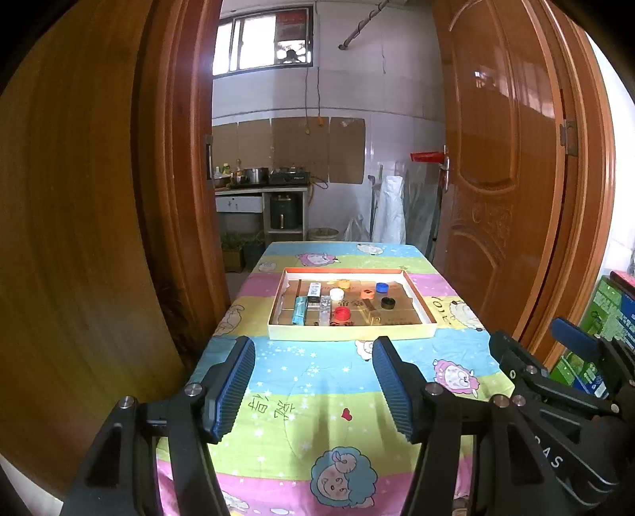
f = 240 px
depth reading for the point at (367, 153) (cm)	207
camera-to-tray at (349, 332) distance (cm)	39
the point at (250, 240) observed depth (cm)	210
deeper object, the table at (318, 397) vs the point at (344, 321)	point at (344, 321)
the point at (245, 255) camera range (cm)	207
